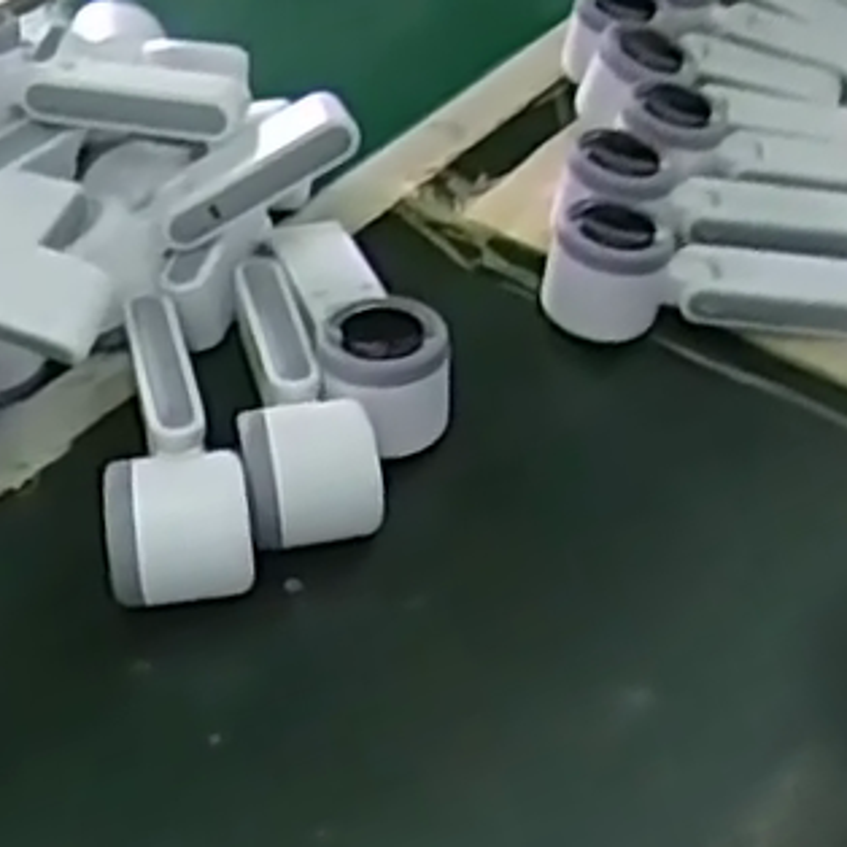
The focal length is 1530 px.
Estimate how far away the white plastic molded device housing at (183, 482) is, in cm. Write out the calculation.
Opposite edges: (151, 294), (187, 603)
Real span ~ 13.2 cm
Span in pixels = sqrt((187 - 151)**2 + (603 - 294)**2) = 311 px
Distance from the camera = focal length * real span / span in pixels = 1530 * 13.2 / 311 = 64.9 cm
